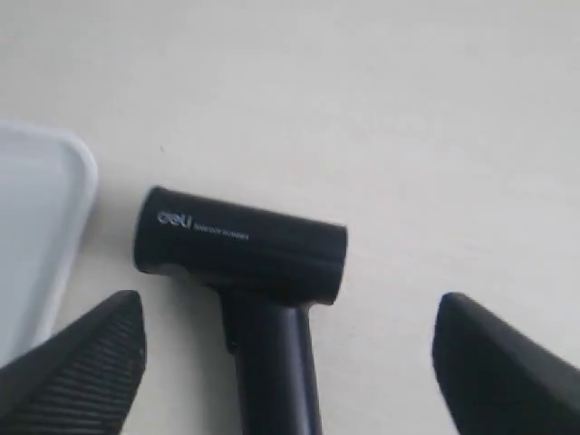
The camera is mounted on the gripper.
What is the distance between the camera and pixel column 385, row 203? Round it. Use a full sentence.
The camera sees pixel column 385, row 203 at a depth of 29 centimeters.
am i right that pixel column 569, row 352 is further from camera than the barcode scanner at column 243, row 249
Yep
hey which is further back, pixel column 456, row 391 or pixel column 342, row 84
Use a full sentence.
For pixel column 456, row 391 versus pixel column 342, row 84, the deeper object is pixel column 342, row 84.
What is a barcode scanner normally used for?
Reading barcodes on products
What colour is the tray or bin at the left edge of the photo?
It is white.
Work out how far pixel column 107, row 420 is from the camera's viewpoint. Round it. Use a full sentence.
Seen from the camera, pixel column 107, row 420 lies at a depth of 10 centimeters.
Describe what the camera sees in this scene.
A black T-shaped handheld device with "deli" printed on it lies on a plain, light-coloured surface. Part of a white tray or bin shows at the left edge. Two blurry dark gripper fingers reach in from the lower corners.
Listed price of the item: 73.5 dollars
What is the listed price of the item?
73.5 dollars
